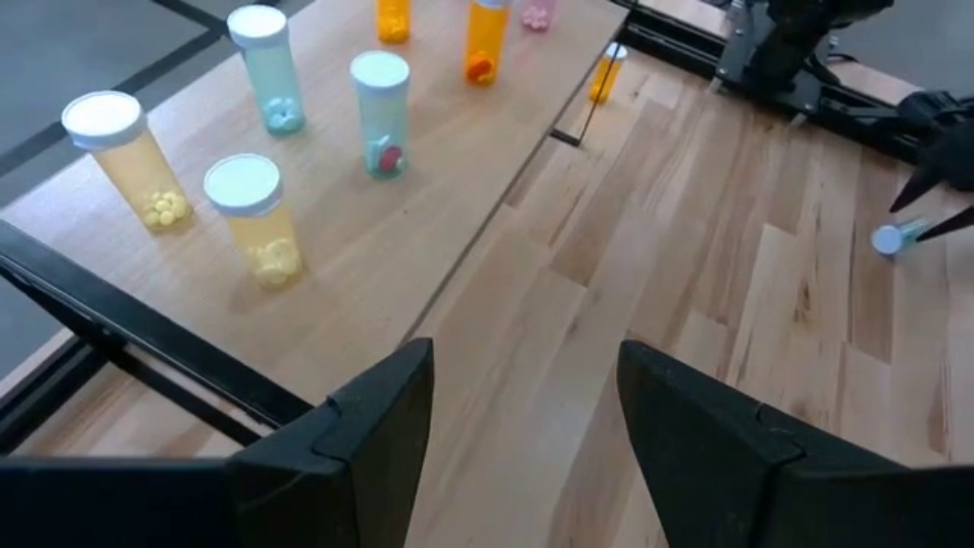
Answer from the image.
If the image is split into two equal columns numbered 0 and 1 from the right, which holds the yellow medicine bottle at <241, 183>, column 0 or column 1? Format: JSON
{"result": "column 1"}
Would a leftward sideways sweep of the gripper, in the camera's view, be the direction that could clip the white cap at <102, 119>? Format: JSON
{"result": "yes"}
